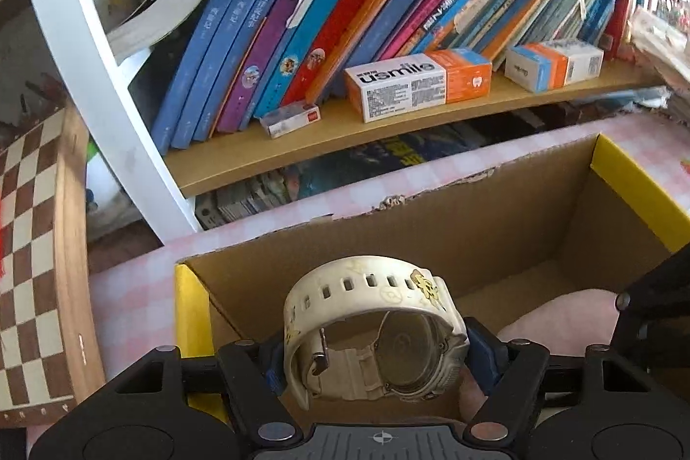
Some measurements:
What width must the gripper clear to close on the white plastic wristwatch at (417, 355), in centimeters? -> 5.7
Taking depth into account, what's the distance between the brown cardboard box at (525, 233) and the white plastic wristwatch at (417, 355), in centimeters? -> 12.0
Which is further into the scene, the brown cardboard box at (525, 233) or the white plastic wristwatch at (417, 355)? -> brown cardboard box
